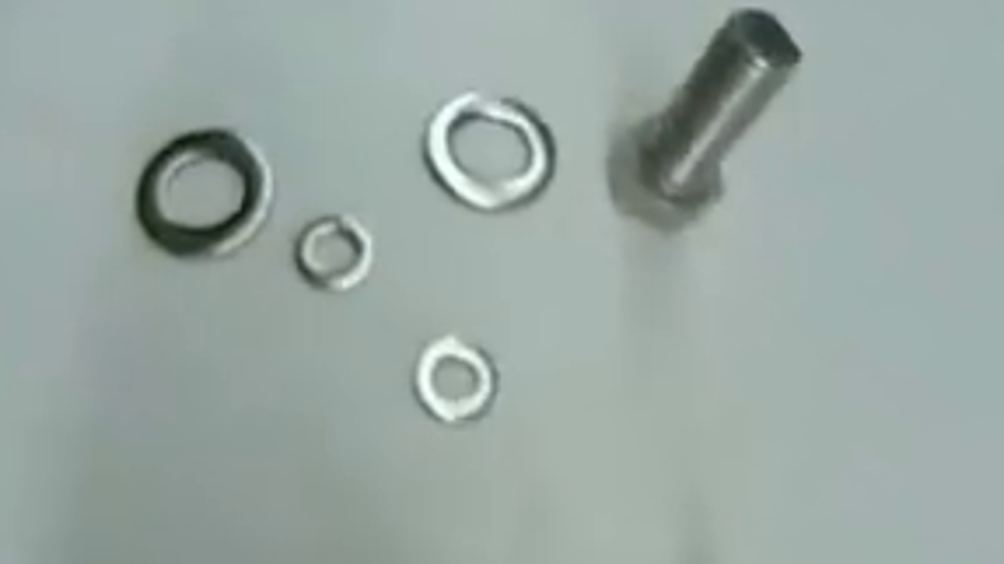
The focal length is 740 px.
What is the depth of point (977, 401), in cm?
19.3
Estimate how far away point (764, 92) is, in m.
0.144
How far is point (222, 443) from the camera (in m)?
0.165
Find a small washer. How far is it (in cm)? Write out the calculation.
Position in the image: (488, 194)
Endpoints: (444, 105), (533, 194)
Size in the image = √((533 − 444)² + (194 − 105)²) = 126 px
Physical size ≈ 3.5 cm
Depth = focal length × physical size ÷ size in the image = 740 × 3.5 ÷ 126 = 20.6 cm
